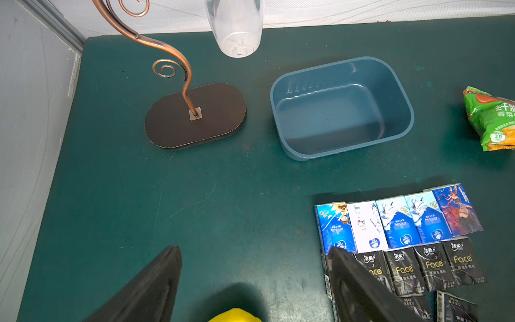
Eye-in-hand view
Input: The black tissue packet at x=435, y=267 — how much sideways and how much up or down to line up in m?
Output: 0.286 right and 0.188 down
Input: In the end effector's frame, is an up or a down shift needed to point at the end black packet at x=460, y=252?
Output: down
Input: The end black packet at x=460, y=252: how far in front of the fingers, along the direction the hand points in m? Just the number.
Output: 0.134
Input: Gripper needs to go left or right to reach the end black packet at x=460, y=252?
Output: right
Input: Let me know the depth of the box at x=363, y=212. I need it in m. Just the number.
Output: 0.305
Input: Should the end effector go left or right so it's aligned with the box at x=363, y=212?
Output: right
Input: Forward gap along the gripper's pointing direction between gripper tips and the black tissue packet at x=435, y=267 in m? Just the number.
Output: 0.117
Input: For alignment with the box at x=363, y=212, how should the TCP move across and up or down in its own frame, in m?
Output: 0.184 right and 0.129 down
